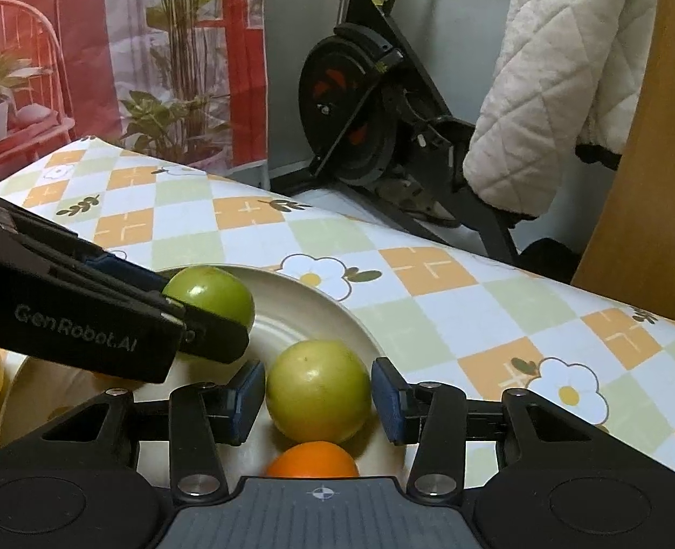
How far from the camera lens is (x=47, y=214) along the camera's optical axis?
324 millimetres

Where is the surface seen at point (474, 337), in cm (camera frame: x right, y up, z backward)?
(8.3, -3.8, -23.3)

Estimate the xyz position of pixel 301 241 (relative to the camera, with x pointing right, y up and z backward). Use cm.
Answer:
(-2.7, 2.5, -30.2)

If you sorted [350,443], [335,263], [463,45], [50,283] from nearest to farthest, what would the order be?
[50,283] → [350,443] → [335,263] → [463,45]

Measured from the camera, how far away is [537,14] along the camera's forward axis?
43.1 cm

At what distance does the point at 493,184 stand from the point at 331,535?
616 millimetres

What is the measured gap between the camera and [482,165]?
58.8cm

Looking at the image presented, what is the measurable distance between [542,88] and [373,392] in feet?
1.688

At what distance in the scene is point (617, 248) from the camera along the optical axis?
1.218ft

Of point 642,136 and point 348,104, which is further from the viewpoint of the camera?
point 348,104

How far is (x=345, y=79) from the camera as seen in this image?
1056 mm

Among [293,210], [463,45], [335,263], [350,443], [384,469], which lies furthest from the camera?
[463,45]

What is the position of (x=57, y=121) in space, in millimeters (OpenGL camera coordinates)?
(-626, 345, -695)

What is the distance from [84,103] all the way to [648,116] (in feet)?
3.287

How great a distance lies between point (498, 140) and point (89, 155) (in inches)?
22.67

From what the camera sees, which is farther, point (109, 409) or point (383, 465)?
point (383, 465)

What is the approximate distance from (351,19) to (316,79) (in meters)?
0.246

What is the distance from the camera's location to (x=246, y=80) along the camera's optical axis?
0.924 metres

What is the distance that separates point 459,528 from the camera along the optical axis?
0.046m

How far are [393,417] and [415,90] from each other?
0.954 metres

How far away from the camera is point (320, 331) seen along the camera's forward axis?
21.0 centimetres

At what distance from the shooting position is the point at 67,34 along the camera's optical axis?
597 mm

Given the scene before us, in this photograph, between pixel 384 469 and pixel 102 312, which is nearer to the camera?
pixel 102 312
